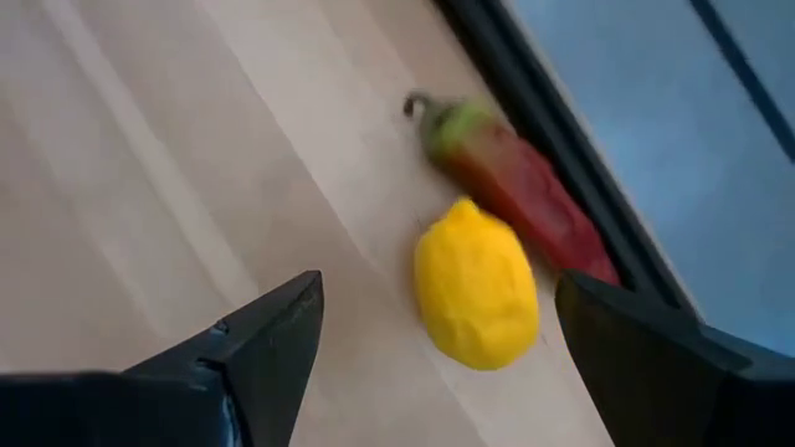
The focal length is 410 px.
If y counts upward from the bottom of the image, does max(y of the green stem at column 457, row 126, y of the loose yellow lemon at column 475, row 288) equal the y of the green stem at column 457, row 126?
Yes.

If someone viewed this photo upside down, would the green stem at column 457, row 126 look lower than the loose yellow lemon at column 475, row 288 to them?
Yes.

